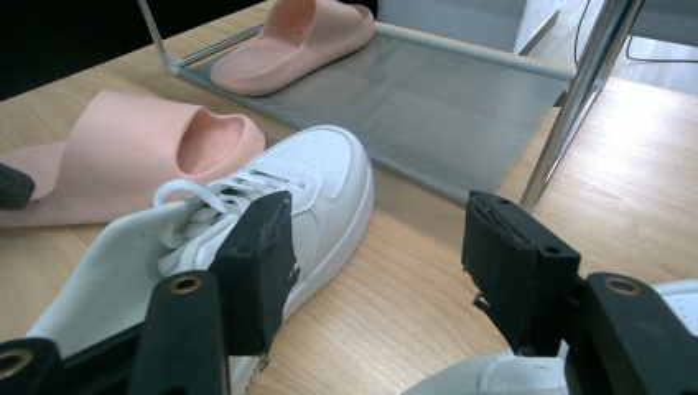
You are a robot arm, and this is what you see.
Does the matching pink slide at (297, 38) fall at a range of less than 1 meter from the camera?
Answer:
yes
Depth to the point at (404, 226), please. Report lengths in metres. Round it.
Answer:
0.28
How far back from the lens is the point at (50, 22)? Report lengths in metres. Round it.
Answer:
0.71
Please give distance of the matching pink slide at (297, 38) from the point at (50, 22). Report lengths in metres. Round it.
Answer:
0.59
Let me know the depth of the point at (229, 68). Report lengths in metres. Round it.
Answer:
0.42
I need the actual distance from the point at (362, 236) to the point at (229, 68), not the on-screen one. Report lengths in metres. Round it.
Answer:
0.27
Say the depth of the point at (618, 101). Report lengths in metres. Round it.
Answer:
0.39
